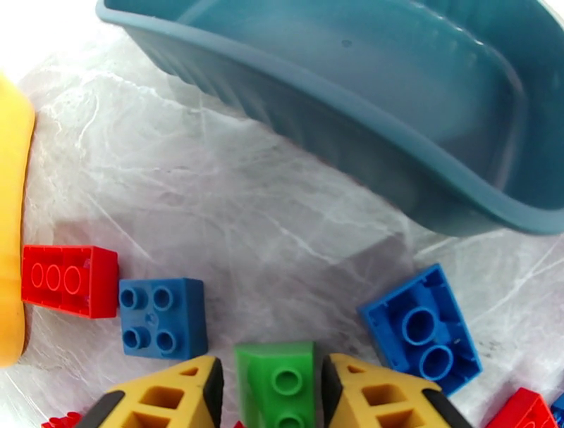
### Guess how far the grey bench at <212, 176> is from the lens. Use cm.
It's 13.3 centimeters away.

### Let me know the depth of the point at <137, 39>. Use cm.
Somewhere near 11.0 centimeters.

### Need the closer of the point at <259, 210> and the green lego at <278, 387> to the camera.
The green lego at <278, 387>.

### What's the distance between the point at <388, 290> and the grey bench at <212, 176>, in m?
They're about 0.091 meters apart.

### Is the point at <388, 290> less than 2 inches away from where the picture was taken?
no

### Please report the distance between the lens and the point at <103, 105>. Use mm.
Around 159 millimeters.

